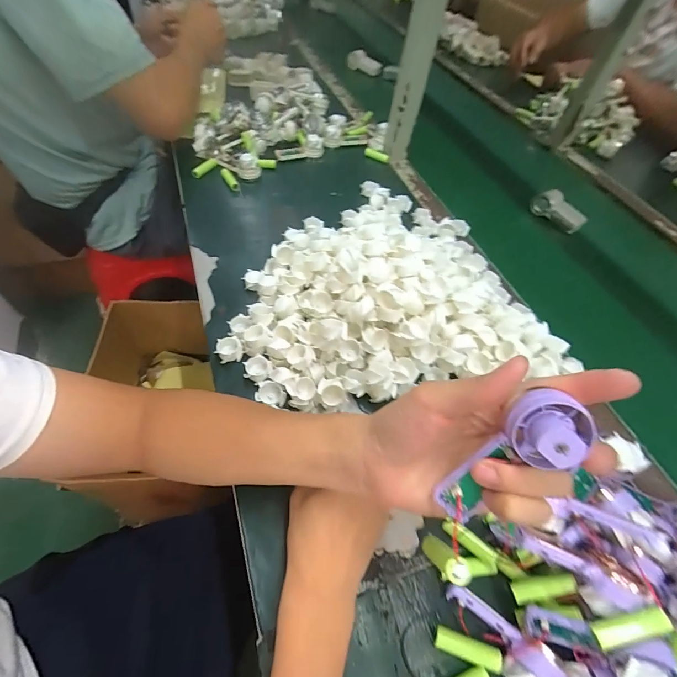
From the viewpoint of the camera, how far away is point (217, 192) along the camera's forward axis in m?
0.617

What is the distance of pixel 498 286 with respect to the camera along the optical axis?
512mm

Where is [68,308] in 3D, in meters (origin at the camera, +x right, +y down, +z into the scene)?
(-0.931, -0.102, 1.235)

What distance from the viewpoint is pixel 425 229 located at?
56.5 cm

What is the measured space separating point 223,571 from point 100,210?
2.332 feet

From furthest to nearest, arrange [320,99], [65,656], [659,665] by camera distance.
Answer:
[320,99], [65,656], [659,665]

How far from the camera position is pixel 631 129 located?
82.1 centimetres

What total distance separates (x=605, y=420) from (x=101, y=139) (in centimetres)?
101.4

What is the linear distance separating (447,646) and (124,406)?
1.082 feet

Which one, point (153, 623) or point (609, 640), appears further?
point (153, 623)

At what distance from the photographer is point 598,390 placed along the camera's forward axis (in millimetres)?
181

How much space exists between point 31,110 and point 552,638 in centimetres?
92.4

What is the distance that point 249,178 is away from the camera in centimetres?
63.1

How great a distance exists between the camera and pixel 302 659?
0.247 meters

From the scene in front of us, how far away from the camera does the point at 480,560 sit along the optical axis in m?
0.312

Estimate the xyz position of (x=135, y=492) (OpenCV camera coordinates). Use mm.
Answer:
(-374, 283, 658)

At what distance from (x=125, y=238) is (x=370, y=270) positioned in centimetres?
65.2

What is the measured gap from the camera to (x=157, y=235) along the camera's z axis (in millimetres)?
789

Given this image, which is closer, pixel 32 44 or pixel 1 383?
pixel 1 383

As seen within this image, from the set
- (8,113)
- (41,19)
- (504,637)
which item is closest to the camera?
(504,637)

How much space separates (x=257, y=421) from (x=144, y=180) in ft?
2.387

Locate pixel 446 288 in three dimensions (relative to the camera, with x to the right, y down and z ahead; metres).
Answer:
(0.118, -0.055, 0.392)
